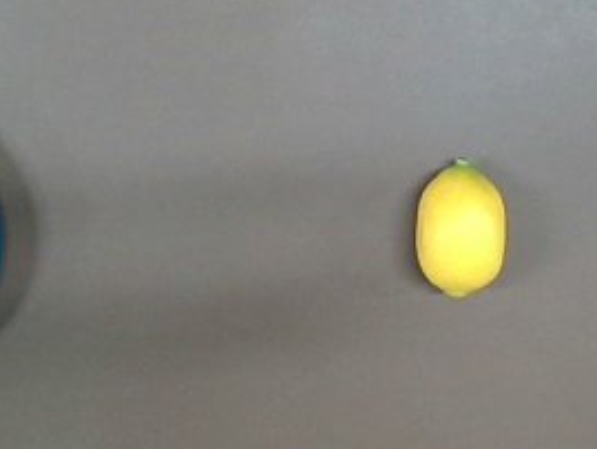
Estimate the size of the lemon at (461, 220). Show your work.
Real size: about 9.0 cm
Edge pixels: (461, 160), (461, 295)
Size in pixels = 295 - 160 = 135 px
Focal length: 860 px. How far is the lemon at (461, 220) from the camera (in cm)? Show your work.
Distance from the camera = focal length * real size / size in pixels = 860 * 9.0 / 135 = 57.3 cm
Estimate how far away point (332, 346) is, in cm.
62.2
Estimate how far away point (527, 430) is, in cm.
63.3
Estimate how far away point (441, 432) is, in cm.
63.2
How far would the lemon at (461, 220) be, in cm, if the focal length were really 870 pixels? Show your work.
Distance from the camera = focal length * real size / size in pixels = 870 * 9.0 / 135 = 58.0 cm
